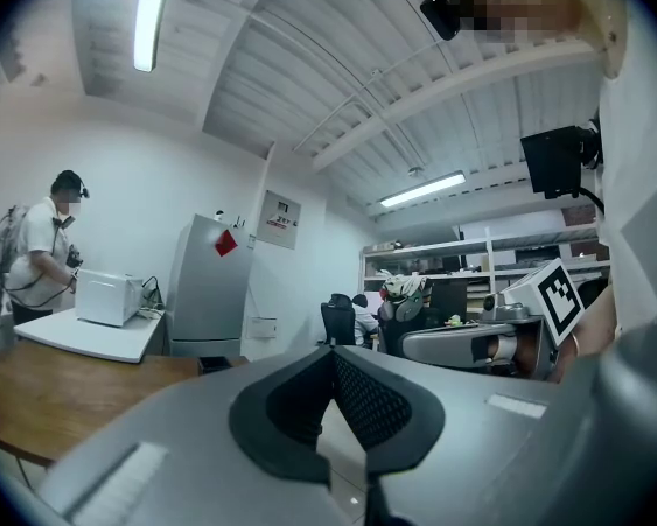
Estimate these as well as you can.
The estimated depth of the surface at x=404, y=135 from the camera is 172.3cm.
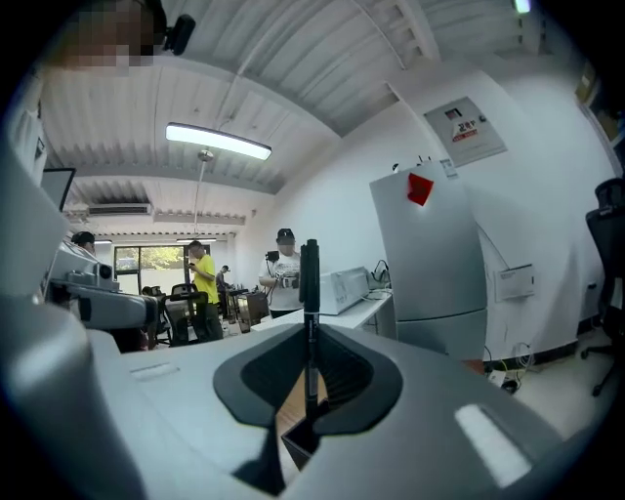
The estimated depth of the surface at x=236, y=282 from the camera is 465.9cm.
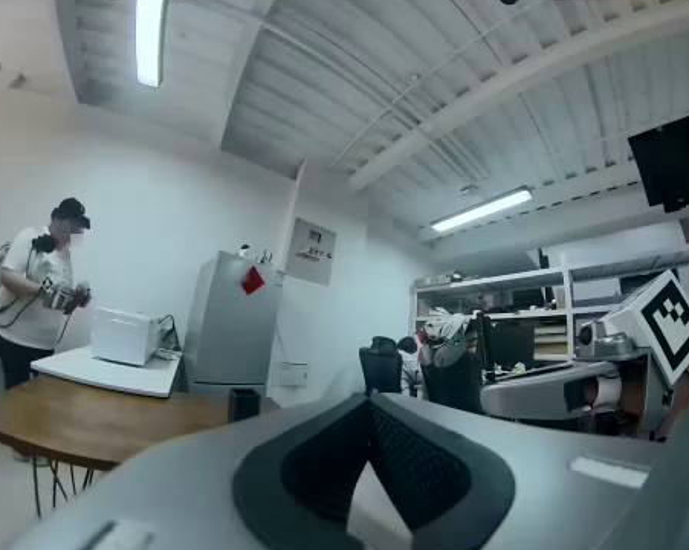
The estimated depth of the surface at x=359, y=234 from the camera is 270.0cm.
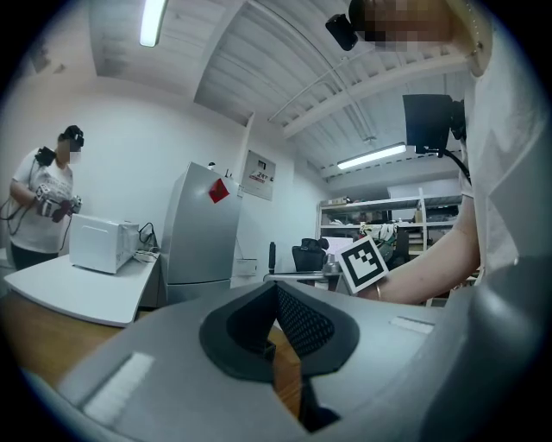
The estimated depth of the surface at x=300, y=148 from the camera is 251.0cm.
